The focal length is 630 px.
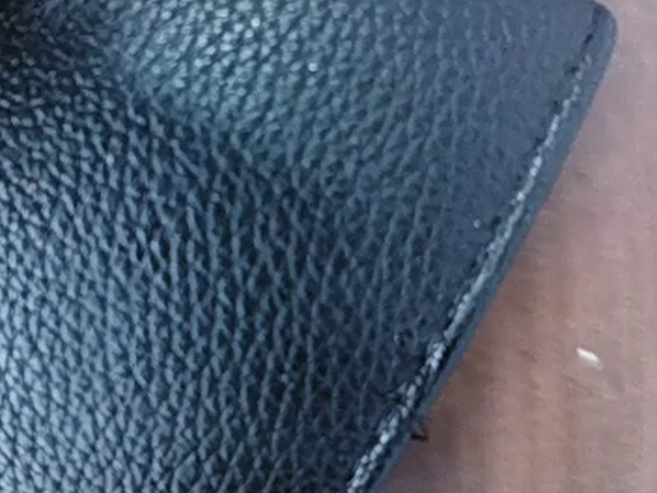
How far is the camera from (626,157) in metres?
0.100

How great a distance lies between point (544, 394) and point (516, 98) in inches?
2.10

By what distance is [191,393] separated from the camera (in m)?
0.076

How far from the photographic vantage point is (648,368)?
0.106 m

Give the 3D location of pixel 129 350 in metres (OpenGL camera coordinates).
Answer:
(-0.025, -0.013, -0.076)

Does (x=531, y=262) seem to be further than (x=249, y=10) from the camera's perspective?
Yes

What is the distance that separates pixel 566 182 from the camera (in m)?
0.101

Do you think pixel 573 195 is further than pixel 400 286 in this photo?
Yes

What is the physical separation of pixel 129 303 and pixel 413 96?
0.149ft

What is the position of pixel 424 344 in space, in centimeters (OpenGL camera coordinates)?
(1.2, -1.2, -8.0)

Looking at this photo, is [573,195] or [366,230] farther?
[573,195]

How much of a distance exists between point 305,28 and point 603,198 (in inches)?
2.28

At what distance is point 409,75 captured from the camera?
8.2cm

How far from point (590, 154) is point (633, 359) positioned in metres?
0.038

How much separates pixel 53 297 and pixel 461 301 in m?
0.053

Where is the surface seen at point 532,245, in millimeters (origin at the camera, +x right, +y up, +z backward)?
(34, 0, -102)

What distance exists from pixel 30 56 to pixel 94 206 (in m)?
0.024

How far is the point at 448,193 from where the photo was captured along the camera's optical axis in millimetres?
82

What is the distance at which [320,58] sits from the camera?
0.081 meters

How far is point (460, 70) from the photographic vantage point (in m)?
0.083

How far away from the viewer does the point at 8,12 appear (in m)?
0.078
